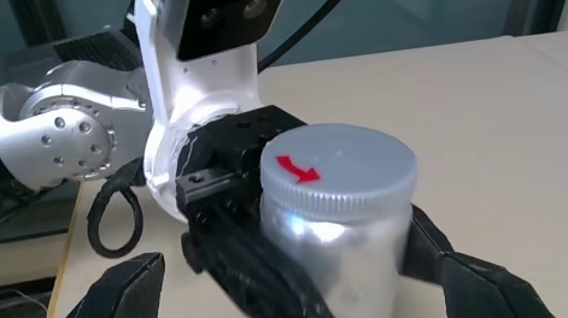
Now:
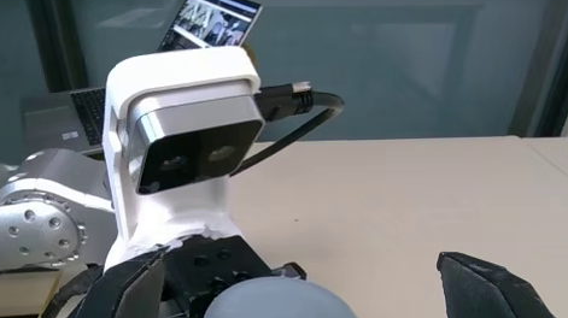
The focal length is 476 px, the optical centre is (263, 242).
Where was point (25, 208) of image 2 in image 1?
[55, 116]
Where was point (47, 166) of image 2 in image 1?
[70, 74]
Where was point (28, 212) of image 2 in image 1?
[57, 120]
